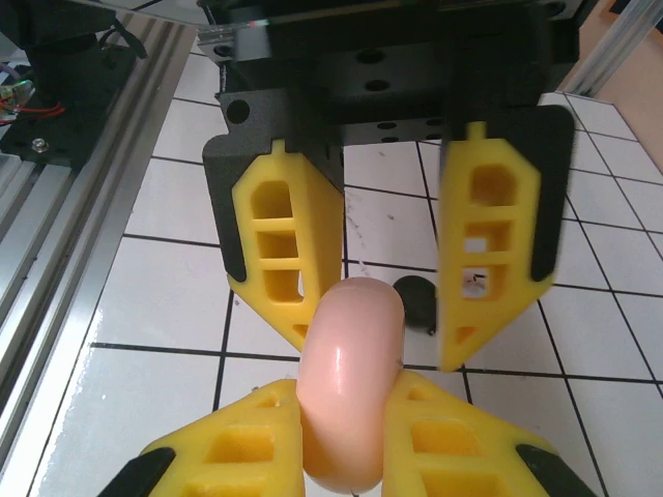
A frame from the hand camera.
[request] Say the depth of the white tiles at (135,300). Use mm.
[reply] 319 mm
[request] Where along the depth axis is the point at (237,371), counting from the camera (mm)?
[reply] 305 mm
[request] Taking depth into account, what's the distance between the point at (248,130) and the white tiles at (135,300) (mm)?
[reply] 262 mm
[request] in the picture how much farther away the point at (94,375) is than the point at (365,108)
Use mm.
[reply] 154 mm
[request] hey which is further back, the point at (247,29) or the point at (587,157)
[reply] the point at (587,157)
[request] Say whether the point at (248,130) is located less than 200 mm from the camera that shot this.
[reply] yes
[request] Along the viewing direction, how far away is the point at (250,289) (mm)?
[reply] 112 mm
